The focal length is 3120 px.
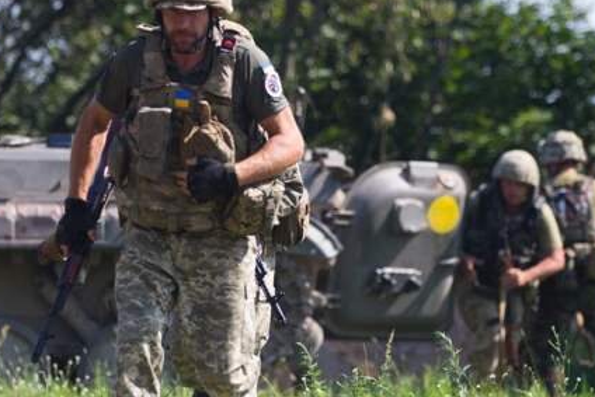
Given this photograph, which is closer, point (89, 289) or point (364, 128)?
point (89, 289)

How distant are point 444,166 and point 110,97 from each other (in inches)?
380

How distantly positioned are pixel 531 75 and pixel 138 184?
18.3m

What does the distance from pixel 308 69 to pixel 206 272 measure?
19.4m

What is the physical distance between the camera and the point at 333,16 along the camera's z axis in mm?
30127

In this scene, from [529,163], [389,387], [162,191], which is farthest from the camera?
[529,163]

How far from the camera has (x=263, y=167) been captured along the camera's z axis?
1024 cm

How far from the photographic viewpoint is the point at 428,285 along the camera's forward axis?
19962 millimetres

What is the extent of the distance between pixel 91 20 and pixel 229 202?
2177 cm

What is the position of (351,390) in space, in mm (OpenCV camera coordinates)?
(221, 786, 12741)

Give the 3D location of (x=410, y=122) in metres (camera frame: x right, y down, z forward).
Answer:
(1.09, -0.73, 29.99)

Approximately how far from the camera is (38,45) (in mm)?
33010

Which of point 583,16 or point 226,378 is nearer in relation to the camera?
point 226,378

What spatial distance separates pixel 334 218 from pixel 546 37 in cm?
929

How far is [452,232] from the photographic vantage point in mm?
19950

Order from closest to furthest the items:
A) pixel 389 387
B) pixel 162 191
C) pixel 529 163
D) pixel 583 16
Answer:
pixel 162 191 < pixel 389 387 < pixel 529 163 < pixel 583 16

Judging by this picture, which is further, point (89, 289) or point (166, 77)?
point (89, 289)

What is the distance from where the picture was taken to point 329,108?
30887 millimetres

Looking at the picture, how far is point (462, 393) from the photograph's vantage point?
12.4 m

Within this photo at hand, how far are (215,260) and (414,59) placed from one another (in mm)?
19819

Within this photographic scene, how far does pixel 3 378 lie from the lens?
18.0 meters

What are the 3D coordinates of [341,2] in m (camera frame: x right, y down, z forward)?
(0.42, -1.88, 29.83)

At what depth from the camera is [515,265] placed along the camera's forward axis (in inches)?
698
